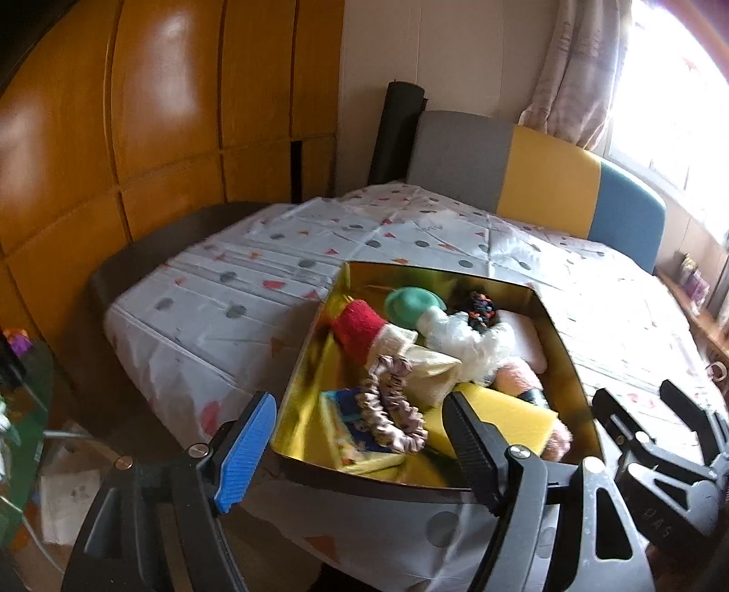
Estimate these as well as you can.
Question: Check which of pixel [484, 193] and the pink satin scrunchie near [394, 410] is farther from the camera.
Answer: Pixel [484, 193]

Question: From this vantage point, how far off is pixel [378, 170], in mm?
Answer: About 1094 millimetres

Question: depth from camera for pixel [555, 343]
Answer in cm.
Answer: About 27.0 centimetres

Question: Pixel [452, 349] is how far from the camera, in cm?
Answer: About 24.3 centimetres

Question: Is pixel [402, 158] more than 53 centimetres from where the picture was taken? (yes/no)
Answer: Yes

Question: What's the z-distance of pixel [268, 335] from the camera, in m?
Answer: About 0.320 metres

